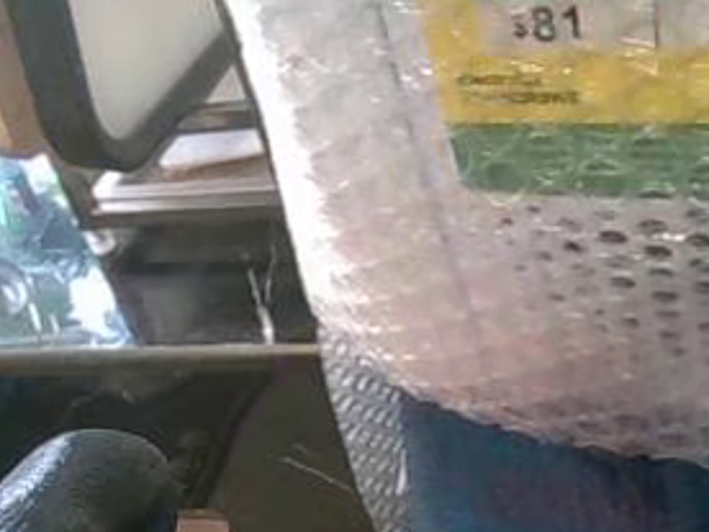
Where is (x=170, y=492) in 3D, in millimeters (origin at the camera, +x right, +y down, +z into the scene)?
(-17, 21, 94)

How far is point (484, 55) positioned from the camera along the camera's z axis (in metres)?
0.164

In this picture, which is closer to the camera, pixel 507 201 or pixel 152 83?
pixel 507 201

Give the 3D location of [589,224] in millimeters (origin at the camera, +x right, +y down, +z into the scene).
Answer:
(40, -7, 177)

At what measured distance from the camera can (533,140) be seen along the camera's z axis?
17.0cm

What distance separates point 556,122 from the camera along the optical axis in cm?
16.6

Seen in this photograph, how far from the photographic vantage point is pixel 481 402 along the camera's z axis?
23.0 cm

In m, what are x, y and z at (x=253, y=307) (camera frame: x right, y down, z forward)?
(-0.040, 0.017, 0.421)

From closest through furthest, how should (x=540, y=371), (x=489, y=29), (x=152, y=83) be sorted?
(x=489, y=29), (x=540, y=371), (x=152, y=83)

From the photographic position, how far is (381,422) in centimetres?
34.0

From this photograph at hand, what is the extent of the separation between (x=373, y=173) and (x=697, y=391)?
7.3cm

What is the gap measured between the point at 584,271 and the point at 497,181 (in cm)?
2.2

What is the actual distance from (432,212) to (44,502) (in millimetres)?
125

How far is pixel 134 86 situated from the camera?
1.235 ft

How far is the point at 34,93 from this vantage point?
0.348m

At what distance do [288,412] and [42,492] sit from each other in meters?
0.331

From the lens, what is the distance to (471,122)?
0.173 metres

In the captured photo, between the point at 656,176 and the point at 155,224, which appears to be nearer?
the point at 656,176

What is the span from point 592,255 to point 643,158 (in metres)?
0.023

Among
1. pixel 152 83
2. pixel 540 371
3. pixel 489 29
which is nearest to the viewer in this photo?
pixel 489 29

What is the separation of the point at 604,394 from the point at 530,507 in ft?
0.209

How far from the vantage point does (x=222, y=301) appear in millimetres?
429

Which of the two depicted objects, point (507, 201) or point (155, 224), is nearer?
point (507, 201)
